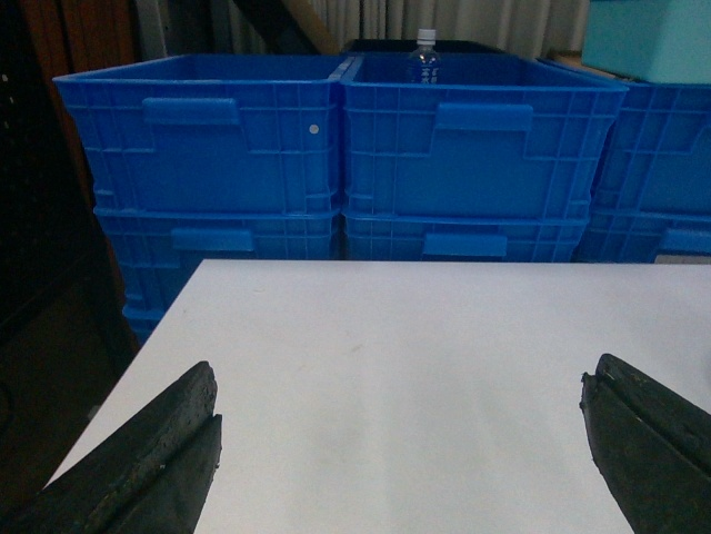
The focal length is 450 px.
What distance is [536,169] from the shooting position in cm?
52.9

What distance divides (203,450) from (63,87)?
0.544 meters

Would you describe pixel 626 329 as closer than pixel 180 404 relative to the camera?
No

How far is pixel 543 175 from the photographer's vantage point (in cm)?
53.4

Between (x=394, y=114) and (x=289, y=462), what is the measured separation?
1.214ft

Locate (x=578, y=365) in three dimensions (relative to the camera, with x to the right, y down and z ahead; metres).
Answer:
(0.194, 0.082, 0.417)

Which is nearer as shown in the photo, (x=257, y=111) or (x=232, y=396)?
(x=232, y=396)

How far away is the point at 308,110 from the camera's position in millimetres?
495

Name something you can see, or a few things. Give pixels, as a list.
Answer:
- clear bottle (426,53)

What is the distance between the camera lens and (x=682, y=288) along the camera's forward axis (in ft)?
1.730

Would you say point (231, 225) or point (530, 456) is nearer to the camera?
point (530, 456)

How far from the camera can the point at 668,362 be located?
1.385ft

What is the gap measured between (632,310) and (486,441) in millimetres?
263

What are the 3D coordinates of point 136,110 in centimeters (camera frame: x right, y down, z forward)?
(-25.4, -18.2, 49.1)

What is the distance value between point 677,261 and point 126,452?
28.11 inches

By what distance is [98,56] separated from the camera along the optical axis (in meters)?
0.851

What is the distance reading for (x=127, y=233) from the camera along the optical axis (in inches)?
22.44

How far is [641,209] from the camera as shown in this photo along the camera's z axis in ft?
1.926
